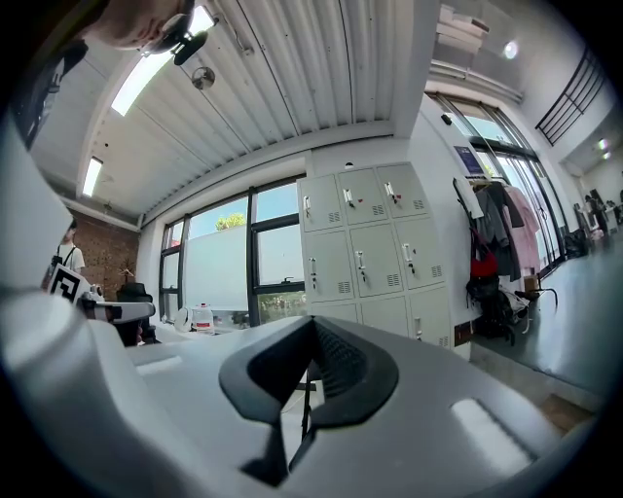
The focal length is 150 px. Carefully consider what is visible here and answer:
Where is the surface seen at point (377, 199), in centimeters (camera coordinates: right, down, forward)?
(40.1, -29.1, 90.0)

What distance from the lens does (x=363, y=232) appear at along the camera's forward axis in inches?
34.22

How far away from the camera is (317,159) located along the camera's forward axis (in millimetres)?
1647

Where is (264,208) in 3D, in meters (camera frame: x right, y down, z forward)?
(-0.740, -0.511, 2.005)

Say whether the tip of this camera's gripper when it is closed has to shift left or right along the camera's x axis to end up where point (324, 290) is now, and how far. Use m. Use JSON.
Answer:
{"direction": "right", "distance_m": 0.058}

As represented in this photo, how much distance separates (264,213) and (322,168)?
0.999 meters

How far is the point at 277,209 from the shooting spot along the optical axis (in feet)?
6.376

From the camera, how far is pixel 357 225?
888 millimetres

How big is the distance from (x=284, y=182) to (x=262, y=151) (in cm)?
53.3

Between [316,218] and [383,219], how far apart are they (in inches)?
16.63

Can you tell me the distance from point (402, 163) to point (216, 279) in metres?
2.562

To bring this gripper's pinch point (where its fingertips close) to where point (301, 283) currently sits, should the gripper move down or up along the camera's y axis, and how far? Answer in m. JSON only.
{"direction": "down", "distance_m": 0.387}

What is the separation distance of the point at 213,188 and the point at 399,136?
272.7 centimetres

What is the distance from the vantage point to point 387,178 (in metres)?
0.919

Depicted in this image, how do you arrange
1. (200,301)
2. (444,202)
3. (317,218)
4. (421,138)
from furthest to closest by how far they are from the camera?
(200,301)
(421,138)
(444,202)
(317,218)

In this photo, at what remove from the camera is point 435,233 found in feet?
2.540

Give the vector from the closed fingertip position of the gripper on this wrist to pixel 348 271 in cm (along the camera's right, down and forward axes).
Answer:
(19.9, 10.8, 72.7)

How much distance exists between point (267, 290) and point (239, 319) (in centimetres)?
59.5

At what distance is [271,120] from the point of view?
137.8 cm

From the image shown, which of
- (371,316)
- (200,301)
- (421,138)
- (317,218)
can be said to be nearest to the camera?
(371,316)

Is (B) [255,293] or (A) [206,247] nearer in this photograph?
(B) [255,293]

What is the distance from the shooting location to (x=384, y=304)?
29.59 inches

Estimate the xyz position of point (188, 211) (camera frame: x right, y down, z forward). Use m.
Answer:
(-2.474, -0.635, 2.284)

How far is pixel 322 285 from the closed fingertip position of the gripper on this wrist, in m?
0.764

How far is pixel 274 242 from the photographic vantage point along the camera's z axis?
180.4cm

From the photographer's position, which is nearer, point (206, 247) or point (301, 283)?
point (301, 283)

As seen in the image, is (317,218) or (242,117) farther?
(242,117)
